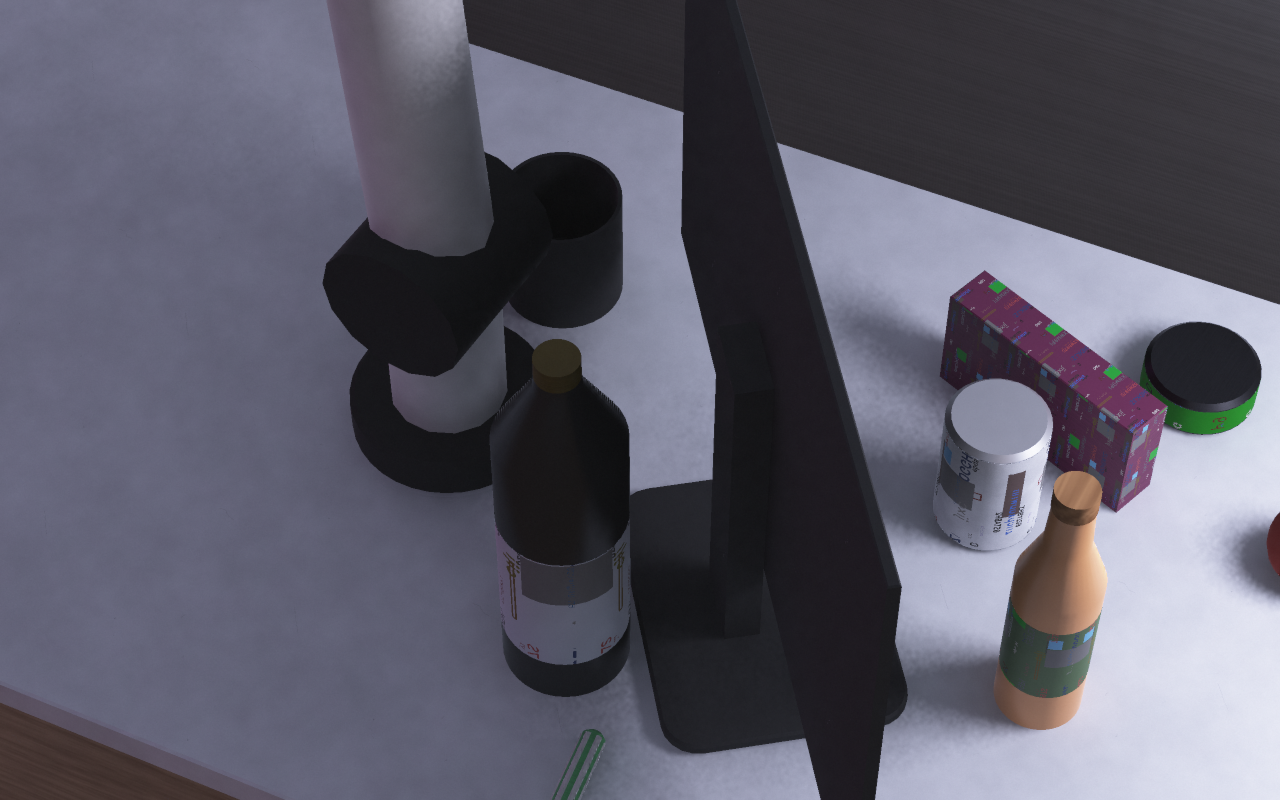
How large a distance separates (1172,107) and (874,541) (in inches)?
37.78

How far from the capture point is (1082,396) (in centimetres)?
201.3

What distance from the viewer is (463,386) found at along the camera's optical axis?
2.027 m

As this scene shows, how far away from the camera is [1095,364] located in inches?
79.90

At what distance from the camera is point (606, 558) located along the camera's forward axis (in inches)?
73.15

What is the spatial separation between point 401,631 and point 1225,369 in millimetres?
626

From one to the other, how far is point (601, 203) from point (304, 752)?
1.609ft

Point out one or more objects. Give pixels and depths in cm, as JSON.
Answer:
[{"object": "mug", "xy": [576, 264], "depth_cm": 211.5}, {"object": "monitor", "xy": [789, 477], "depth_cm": 177.4}]

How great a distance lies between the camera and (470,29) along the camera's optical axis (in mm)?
2671

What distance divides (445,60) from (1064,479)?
465 mm

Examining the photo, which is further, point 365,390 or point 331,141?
point 331,141

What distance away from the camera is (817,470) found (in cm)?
166.8

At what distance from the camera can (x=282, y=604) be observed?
2.014 m

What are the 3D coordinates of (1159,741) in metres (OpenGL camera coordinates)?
(0.350, -0.230, -1.946)

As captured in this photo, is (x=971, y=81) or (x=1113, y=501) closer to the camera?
(x=1113, y=501)

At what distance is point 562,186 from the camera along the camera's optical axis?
2.176 metres

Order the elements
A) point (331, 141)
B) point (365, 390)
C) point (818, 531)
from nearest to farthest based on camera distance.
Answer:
point (818, 531) < point (365, 390) < point (331, 141)

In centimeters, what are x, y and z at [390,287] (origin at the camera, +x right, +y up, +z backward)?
(-16.6, 7.5, -192.2)
